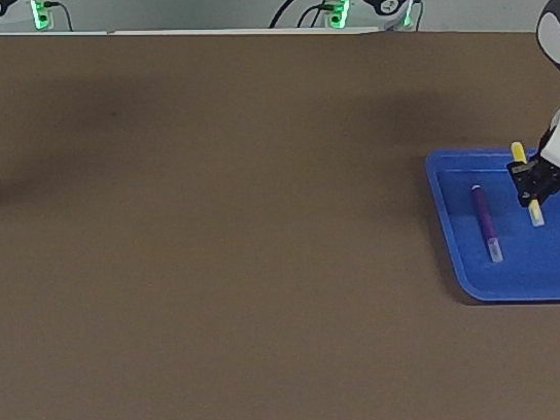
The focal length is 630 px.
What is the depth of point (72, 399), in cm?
84.4
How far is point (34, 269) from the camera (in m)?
0.951
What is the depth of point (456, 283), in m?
0.931
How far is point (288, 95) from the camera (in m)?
1.164
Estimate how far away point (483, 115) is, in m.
1.138
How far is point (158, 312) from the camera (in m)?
0.917
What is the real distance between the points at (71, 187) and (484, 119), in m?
0.738
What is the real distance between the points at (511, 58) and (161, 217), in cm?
75.6
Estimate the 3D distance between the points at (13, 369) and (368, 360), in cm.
48.9
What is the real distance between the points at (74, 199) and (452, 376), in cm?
61.5
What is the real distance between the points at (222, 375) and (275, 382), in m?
0.072
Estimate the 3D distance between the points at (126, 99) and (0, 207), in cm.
29.5
